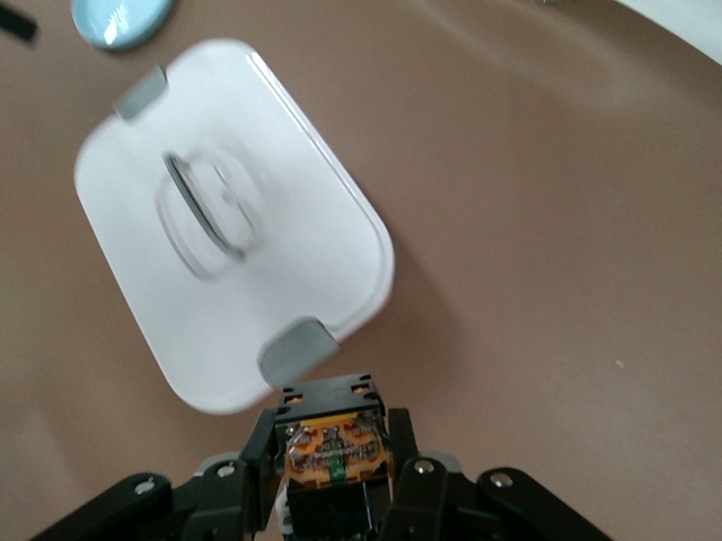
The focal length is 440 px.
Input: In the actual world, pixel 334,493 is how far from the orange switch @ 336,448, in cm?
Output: 1.2 cm
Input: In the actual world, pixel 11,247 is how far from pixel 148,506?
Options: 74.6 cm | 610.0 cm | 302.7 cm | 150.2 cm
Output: 74.6 cm
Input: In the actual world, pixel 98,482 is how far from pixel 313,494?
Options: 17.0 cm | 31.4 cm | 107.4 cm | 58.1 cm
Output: 58.1 cm
